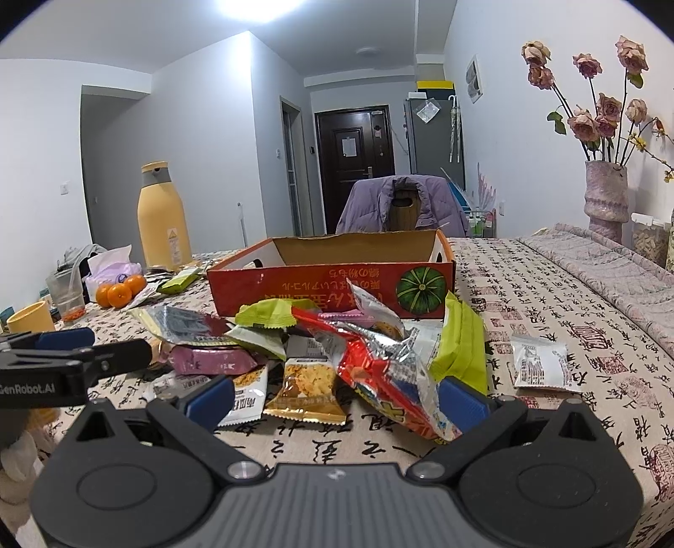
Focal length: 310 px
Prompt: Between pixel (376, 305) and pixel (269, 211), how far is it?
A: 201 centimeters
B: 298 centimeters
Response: B

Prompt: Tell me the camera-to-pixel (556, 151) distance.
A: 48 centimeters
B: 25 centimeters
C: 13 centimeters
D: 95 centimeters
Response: D

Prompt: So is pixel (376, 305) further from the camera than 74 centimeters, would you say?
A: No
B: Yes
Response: A

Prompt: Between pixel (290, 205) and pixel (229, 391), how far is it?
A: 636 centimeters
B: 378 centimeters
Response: B

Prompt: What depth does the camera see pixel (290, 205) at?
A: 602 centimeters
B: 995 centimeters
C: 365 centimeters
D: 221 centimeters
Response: C

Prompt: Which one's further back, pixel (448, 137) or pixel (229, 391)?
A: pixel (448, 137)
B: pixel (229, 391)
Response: A

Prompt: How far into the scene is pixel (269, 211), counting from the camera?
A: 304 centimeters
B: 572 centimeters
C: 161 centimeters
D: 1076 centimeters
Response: A

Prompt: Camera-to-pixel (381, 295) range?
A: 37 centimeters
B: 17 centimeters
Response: A

